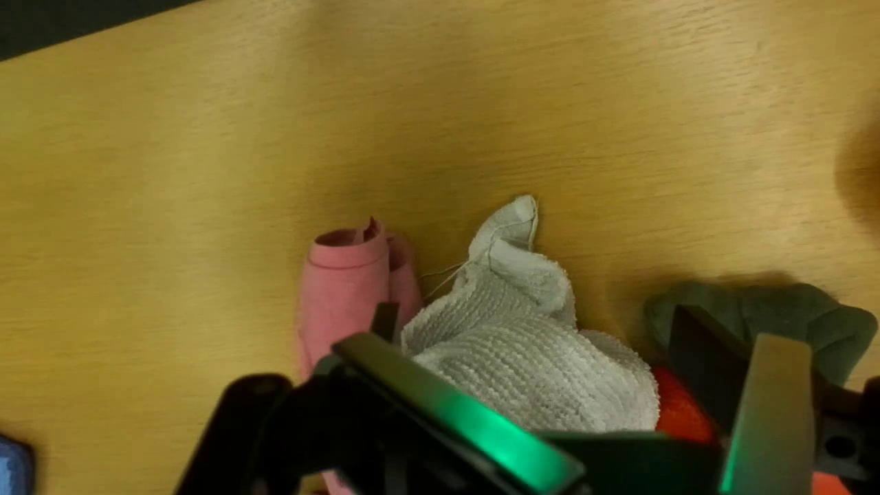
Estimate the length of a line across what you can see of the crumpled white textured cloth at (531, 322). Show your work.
Physical size ≈ 13.2 cm
Edge pixels: (461, 269), (658, 419)
Size in the image = √((658 − 461)² + (419 − 269)²) = 248 px
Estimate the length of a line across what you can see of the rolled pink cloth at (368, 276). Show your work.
Physical size ≈ 7.8 cm
Edge pixels: (298, 314), (411, 253)
Size in the image = √((411 − 298)² + (314 − 253)²) = 128 px
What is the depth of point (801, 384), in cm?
9.2
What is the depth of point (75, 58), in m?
0.348
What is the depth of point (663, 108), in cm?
28.4
